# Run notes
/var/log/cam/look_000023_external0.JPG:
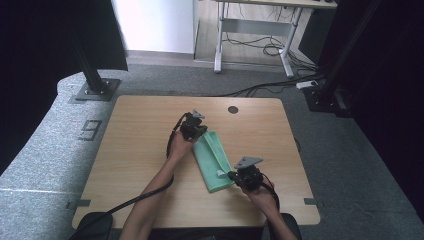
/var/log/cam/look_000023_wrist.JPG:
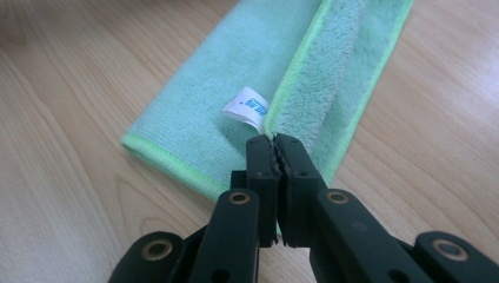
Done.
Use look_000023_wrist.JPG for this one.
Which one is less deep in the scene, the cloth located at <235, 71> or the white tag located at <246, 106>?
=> the white tag
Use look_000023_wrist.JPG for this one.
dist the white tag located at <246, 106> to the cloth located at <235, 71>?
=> 2 inches
